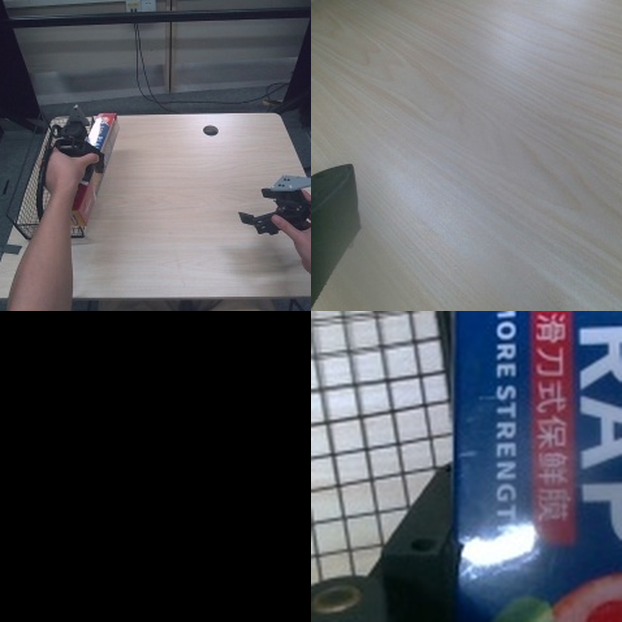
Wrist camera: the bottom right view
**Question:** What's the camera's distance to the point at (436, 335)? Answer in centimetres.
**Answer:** 23.5 cm.

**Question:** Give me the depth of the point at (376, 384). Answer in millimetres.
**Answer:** 236 mm.

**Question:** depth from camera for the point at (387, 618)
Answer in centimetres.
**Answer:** 7.1 cm.

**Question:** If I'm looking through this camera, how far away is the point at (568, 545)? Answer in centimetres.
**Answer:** 7.4 cm.

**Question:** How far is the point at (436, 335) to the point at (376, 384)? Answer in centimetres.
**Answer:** 3.1 cm.

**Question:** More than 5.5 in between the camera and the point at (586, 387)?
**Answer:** No.

